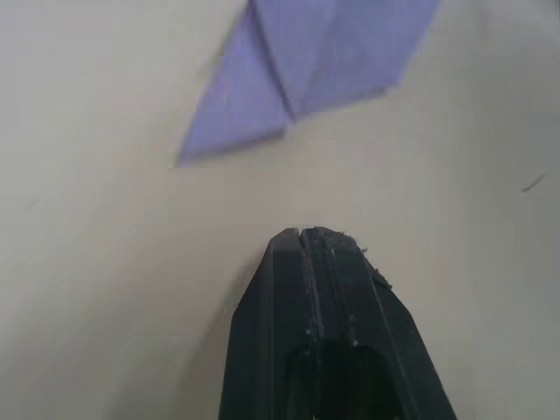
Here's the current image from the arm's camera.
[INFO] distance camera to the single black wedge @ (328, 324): 5.9 cm
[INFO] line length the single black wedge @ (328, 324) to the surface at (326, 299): 0.5 cm
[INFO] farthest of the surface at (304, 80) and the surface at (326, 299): the surface at (304, 80)
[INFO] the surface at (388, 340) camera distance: 5.7 cm
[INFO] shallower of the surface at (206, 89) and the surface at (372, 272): the surface at (372, 272)
